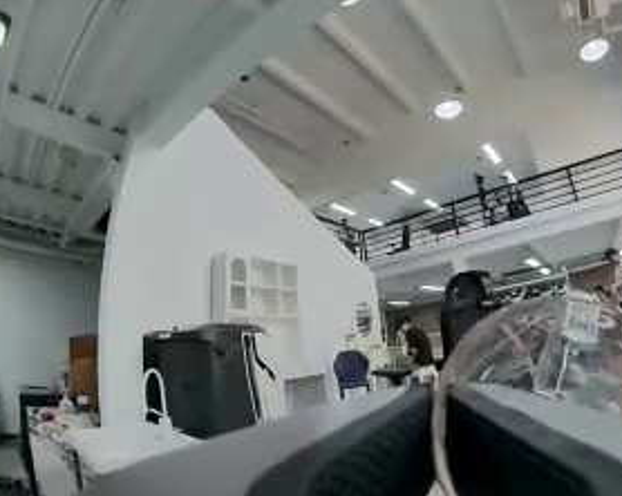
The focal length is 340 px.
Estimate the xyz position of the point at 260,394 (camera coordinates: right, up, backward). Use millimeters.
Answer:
(-365, -957, -2250)

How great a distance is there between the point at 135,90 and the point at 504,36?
6.324 metres

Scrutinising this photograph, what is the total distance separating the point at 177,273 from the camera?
10.885 feet

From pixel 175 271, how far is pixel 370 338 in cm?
319.3

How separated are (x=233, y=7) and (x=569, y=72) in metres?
7.457

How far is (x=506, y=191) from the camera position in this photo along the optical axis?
20.588 ft

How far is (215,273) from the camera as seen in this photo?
369.3 centimetres

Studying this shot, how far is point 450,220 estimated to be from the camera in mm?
7490

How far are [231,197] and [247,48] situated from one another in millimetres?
2457

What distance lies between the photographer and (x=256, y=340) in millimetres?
2362

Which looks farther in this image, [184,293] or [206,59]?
[184,293]

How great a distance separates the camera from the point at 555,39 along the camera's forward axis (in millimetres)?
4606

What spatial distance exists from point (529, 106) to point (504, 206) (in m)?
2.446

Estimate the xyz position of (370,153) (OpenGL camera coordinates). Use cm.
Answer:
(148.6, 254.2, -872.5)

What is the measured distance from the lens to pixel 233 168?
415.4cm

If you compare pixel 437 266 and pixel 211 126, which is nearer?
pixel 211 126

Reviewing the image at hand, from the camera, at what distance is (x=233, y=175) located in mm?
4124

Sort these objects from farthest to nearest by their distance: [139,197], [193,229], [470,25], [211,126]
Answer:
[470,25] → [211,126] → [193,229] → [139,197]

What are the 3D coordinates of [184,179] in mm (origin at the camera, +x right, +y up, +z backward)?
(-1311, 672, -3561)

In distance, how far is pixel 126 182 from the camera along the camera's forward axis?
7.807 ft

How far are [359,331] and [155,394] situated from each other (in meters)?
3.426

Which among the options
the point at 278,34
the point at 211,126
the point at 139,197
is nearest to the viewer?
the point at 278,34

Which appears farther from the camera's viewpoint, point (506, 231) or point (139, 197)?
point (506, 231)
